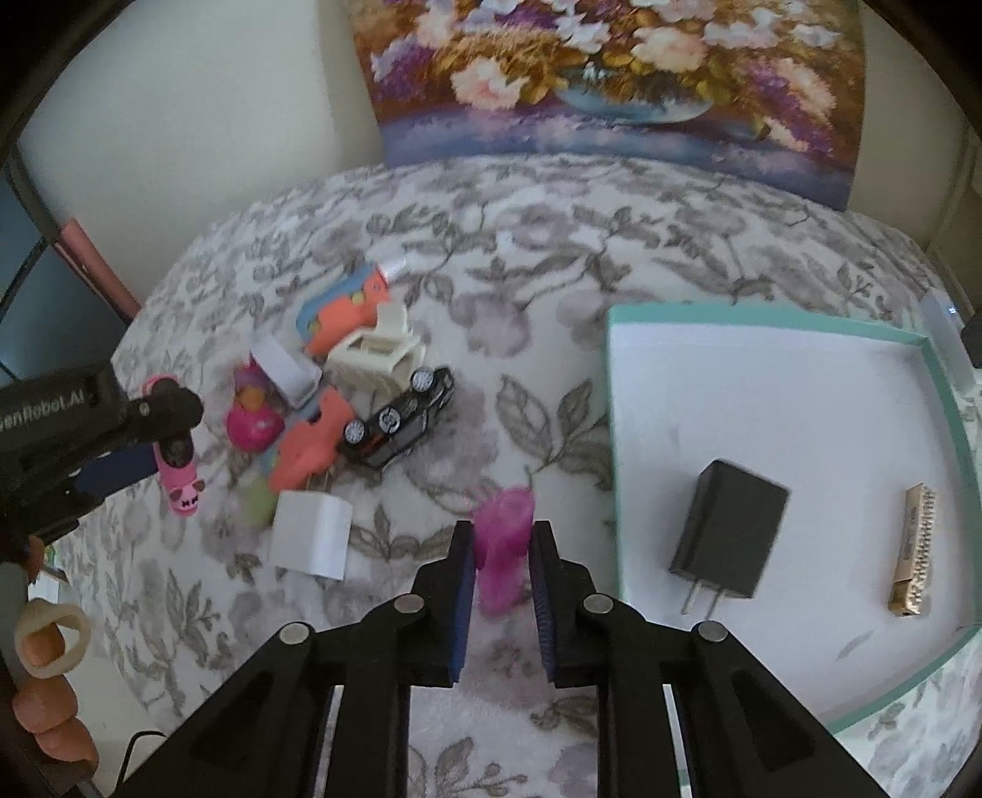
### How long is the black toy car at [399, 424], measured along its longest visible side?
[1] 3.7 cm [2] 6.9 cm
2

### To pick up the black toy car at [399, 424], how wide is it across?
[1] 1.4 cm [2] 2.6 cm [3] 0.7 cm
2

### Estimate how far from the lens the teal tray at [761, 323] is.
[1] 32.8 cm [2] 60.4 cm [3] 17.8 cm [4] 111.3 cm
3

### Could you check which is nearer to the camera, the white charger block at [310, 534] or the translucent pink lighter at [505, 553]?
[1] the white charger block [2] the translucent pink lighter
2

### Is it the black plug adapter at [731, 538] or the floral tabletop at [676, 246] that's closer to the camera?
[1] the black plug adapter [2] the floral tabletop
1

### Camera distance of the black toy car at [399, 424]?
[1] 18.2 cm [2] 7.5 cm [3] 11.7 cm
1

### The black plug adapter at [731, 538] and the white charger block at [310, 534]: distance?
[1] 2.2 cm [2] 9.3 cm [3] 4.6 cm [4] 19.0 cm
4

